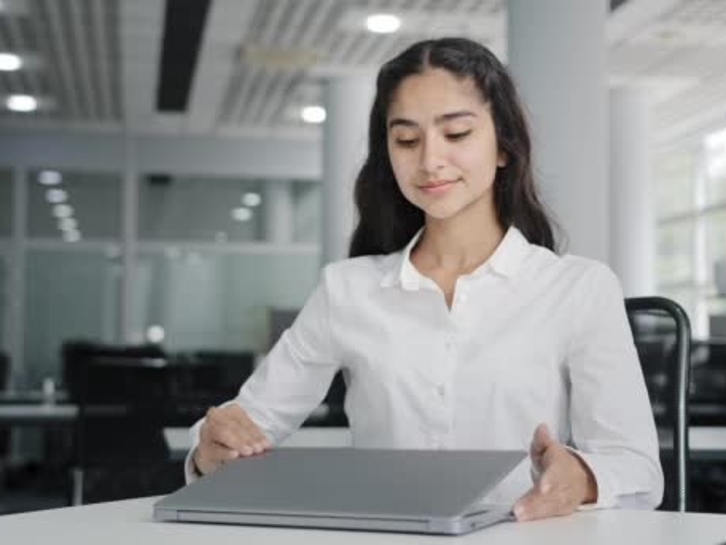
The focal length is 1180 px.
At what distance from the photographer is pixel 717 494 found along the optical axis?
4.12 meters

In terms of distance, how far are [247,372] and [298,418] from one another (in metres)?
5.88

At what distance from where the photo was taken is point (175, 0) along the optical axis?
685 centimetres

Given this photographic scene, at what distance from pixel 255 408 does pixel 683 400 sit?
0.69m

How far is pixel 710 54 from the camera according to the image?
25.4 feet

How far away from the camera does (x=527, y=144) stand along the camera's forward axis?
1755 millimetres

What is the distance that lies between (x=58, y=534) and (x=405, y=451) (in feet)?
1.20

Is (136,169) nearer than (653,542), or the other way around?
(653,542)

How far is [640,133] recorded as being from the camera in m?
9.33

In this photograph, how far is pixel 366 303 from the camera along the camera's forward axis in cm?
168

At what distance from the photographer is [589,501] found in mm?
1311

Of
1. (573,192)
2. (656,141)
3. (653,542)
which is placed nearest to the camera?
(653,542)

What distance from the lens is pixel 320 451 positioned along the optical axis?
1.28 meters

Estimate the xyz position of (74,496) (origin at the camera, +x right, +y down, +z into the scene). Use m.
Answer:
(-1.12, 0.86, 4.52)

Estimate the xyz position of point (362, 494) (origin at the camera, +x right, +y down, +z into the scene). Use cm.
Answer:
(0, 21, 112)

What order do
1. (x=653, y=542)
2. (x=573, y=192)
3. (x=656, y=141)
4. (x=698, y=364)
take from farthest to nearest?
(x=656, y=141) > (x=698, y=364) > (x=573, y=192) > (x=653, y=542)

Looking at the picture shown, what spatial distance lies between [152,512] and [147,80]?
815 centimetres

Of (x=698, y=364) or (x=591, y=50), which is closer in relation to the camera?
(x=591, y=50)

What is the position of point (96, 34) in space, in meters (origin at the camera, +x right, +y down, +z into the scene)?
(-1.74, -1.56, 7.66)

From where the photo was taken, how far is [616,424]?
1481 millimetres

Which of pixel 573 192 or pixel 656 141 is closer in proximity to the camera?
pixel 573 192

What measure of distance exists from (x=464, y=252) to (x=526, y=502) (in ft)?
1.92

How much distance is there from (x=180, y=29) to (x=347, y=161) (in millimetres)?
1510
